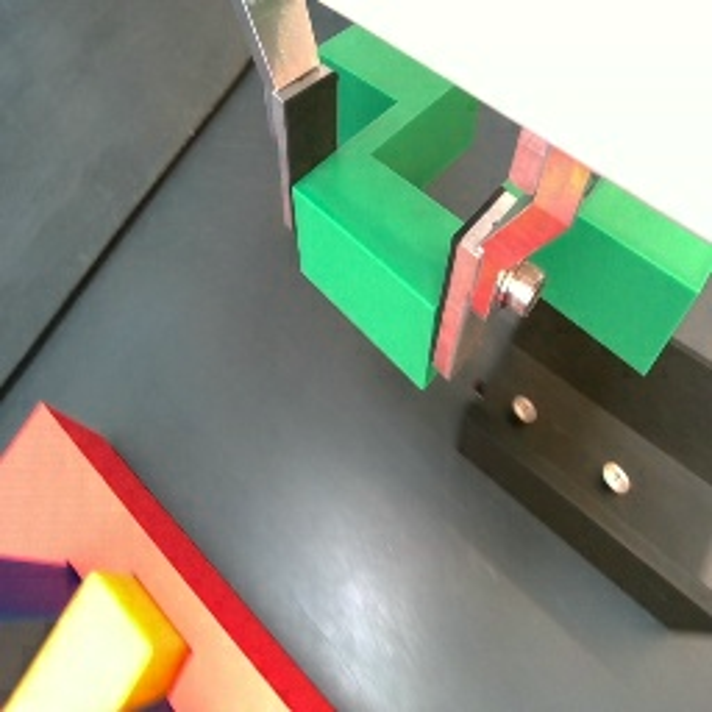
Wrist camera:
The picture puts pixel (226, 243) at a depth of 31.8 centimeters.
The picture puts pixel (235, 279) at a depth of 30.7 centimeters.
The picture puts pixel (246, 540) at a depth of 25.0 centimeters.
The picture puts pixel (607, 521) at a depth of 18.0 centimeters.
